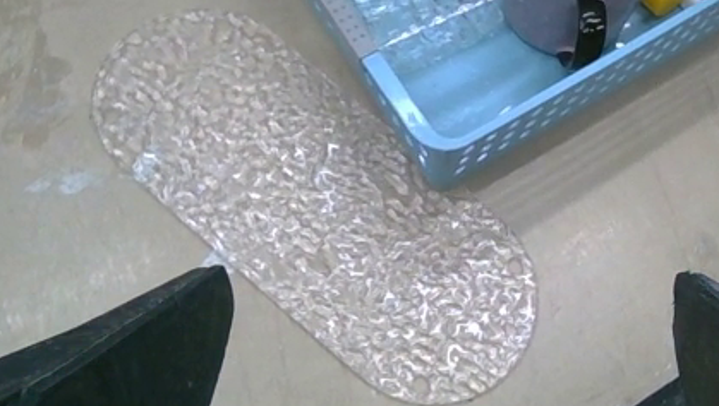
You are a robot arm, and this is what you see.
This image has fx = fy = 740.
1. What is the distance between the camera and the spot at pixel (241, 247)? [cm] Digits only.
42.3
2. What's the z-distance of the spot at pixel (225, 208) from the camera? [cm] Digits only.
43.1
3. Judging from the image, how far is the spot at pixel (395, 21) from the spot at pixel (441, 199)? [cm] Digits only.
11.9
